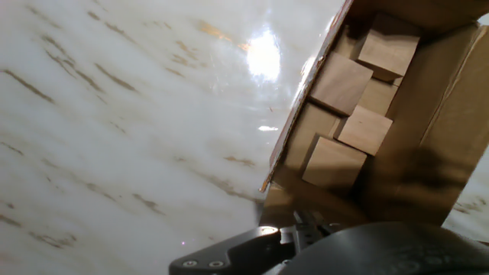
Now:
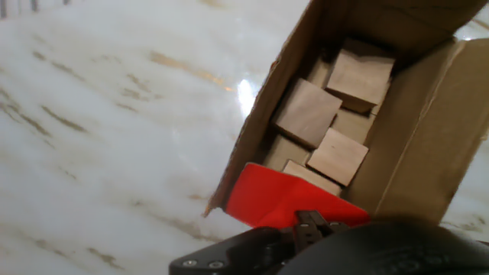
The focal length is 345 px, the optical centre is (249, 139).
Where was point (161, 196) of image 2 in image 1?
[201, 156]
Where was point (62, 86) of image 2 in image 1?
[115, 47]
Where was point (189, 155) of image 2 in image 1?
[229, 121]
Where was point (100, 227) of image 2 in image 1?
[146, 177]
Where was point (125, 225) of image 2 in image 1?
[168, 178]
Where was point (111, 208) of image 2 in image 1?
[156, 162]
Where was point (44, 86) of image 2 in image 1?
[98, 45]
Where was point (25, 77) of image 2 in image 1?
[80, 35]
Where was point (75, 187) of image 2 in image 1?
[124, 141]
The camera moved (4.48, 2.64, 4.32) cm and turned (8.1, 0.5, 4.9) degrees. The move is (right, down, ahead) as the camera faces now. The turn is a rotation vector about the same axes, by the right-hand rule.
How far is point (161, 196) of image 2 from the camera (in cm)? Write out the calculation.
Same point in image 1: (201, 156)
Lens distortion: small
Without the rotation = (201, 156) rotated by (-8.1, -0.5, -4.9) degrees = (201, 210)
Disparity in x = 201 − 161 = 40 px
Pixels from centre = 201 − 249 = -48 px
Depth = (focal length × move right − pixels from centre × move ahead) ÷ disparity = (345 × 4.48 − (-48) × 4.32) ÷ 40 = (1545.6 − (-207.36)) ÷ 40 = 1752.96 ÷ 40 = 43.8 cm
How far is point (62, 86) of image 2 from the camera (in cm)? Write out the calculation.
Same point in image 1: (115, 47)
Lens distortion: small
Without the rotation = (115, 47) rotated by (-8.1, -0.5, -4.9) degrees = (110, 109)
Disparity in x = 110 − 62 = 48 px
Pixels from centre = 110 − 249 = -139 px
Depth = (focal length × move right − pixels from centre × move ahead) ÷ disparity = (345 × 4.48 − (-139) × 4.32) ÷ 48 = (1545.6 − (-600.48)) ÷ 48 = 2146.08 ÷ 48 = 44.7 cm
